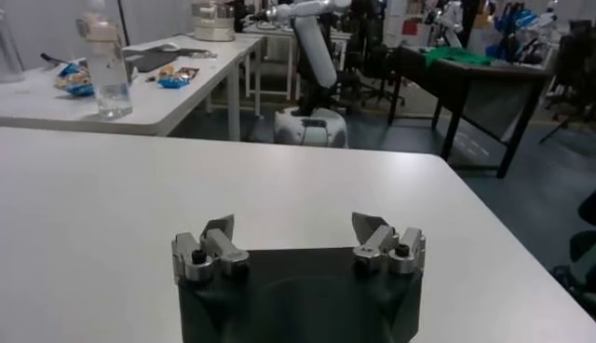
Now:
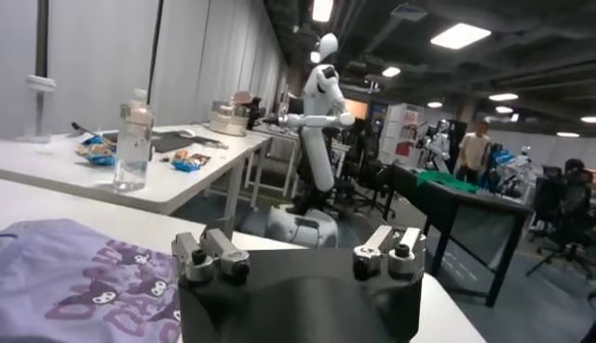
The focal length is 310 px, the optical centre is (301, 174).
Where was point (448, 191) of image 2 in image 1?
[460, 67]
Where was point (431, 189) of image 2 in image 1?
[442, 68]
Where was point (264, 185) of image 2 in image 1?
[265, 91]
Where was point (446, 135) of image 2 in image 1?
[459, 3]
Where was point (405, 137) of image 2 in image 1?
[412, 12]
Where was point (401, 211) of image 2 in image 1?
[411, 97]
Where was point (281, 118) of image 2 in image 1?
[269, 12]
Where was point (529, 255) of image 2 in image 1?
[544, 123]
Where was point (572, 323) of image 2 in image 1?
[580, 182]
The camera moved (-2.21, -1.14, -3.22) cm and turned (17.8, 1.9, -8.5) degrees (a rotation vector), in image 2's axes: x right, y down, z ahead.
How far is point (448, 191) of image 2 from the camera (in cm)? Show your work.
In image 1: (460, 67)
Lens distortion: small
With the camera's turn undone = (460, 67) rotated by (-17.8, -1.9, 8.5) degrees = (447, 190)
Disparity in x = 447 - 448 = -1 px, too small to triangulate
Estimated depth ≈ 211.4 cm
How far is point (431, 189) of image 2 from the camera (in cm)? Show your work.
In image 1: (442, 68)
Lens distortion: small
With the camera's turn undone = (442, 68) rotated by (-17.8, -1.9, 8.5) degrees = (430, 188)
Disparity in x = 430 - 431 = -1 px, too small to triangulate
Estimated depth ≈ 232.2 cm
